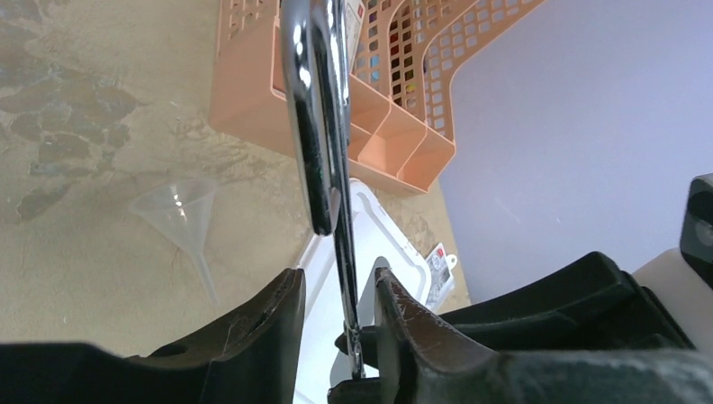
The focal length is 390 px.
**For the point at <647, 306> and the point at <11, 315>, whose distance to the camera is larger?
A: the point at <11, 315> B: the point at <647, 306>**
A

**Which is nearest the camera out of the point at <383, 59> and the point at <454, 224>?
A: the point at <383, 59> B: the point at <454, 224>**
A

**From this vantage point, how far off is the point at <192, 381>?
A: 4.3 cm B: 8.9 cm**
A

**Estimate the camera's range to the point at <695, 102>.
A: 79.5 cm B: 48.4 cm**
B

**quick q: the point at <405, 70> under 20 cm from the cam?
A: No B: Yes**
A

